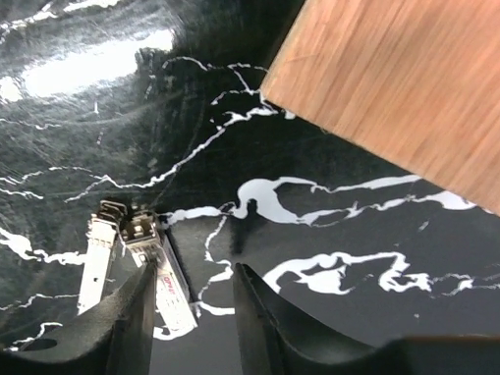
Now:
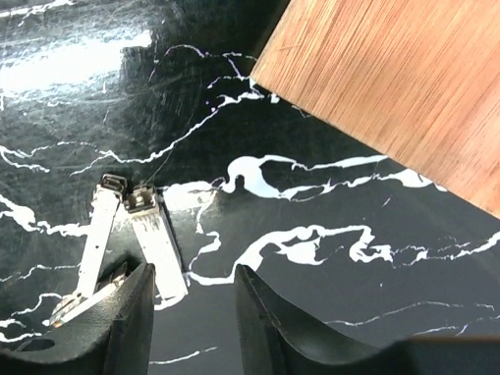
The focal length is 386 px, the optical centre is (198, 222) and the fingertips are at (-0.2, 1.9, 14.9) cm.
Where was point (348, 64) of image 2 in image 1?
[376, 73]
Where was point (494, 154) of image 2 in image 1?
out of view
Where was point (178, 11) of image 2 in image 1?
[174, 19]
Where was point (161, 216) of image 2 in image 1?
[164, 245]
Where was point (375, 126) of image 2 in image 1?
[410, 144]
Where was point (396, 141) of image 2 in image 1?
[436, 161]
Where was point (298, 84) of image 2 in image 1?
[316, 99]
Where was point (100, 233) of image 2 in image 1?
[97, 265]
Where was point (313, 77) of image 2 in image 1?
[335, 89]
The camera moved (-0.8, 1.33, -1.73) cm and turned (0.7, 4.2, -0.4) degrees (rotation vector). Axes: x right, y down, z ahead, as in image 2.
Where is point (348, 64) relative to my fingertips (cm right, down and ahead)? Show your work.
Match in image 1: (376, 73)
Lens distortion: small
Without the rotation = (376, 73) rotated by (-0.7, -4.2, 0.4) degrees = (343, 84)
Shift in y = 84 - 64 = 20 px
Pixels from centre = 84 - 222 = -138 px
Depth = (focal length × move down - pixels from centre × move ahead) / shift = (386 × 1.33 - (-138) × (-1.73)) / 20 = (513.38 - 238.74) / 20 = 274.64 / 20 = 13.7 cm
Right of the camera = (x - centre x) × depth / focal length = (348 - 198) × 13.7 / 386 = 5.3 cm
Down from the camera = (y - centre y) × depth / focal length = (64 - 222) × 13.7 / 386 = -5.6 cm
From the fingertips = (right, down, depth) - fingertips = (5.3, -5.6, 13.7) - (-0.2, 1.9, 14.9) = (5.5, -7.5, -1.2) cm
Between the fingers? no
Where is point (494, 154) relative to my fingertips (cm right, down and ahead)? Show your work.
Match in image 1: out of view, so can't triangulate
Depth by eye ≈ 15.0 cm
Right of the camera ≈ 11.7 cm
Down from the camera ≈ -2.7 cm
From the fingertips = (right, down, depth) - fingertips = (11.7, -2.7, 15.0) - (-0.2, 1.9, 14.9) = (11.9, -4.6, 0.1) cm
Between the fingers? no
